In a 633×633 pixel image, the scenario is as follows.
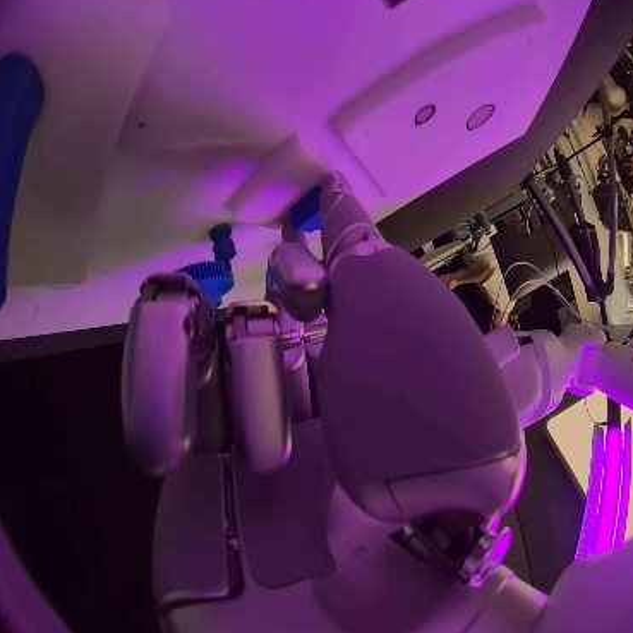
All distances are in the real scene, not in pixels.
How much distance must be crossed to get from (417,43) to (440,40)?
11 mm

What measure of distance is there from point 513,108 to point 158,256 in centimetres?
24.9

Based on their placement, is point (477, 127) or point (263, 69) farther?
point (477, 127)

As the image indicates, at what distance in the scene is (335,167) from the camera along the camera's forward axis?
11.8cm

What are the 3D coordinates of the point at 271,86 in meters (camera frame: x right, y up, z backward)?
(-0.018, 0.062, -0.063)

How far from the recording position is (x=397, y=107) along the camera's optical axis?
78mm

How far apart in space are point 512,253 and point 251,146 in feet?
4.766

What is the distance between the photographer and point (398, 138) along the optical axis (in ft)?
0.326

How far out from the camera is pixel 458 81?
0.223ft

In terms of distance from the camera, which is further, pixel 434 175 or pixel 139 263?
pixel 434 175

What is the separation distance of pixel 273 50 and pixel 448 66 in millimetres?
71

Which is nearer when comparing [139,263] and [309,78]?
[309,78]

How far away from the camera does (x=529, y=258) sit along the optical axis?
2.989 feet

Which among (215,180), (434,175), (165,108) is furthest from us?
(434,175)

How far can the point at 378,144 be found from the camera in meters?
0.100

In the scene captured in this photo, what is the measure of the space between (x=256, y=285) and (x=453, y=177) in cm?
24.3

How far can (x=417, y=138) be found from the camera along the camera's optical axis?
10.3cm

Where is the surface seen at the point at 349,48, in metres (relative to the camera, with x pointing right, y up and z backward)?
(0.009, 0.073, -0.057)

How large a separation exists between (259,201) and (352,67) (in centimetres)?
6.7

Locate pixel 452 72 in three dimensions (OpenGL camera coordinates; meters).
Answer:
(0.056, 0.082, -0.064)

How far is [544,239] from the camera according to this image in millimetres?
837

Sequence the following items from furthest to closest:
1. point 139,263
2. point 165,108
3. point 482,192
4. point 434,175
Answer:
point 482,192
point 434,175
point 139,263
point 165,108

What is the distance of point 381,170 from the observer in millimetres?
124
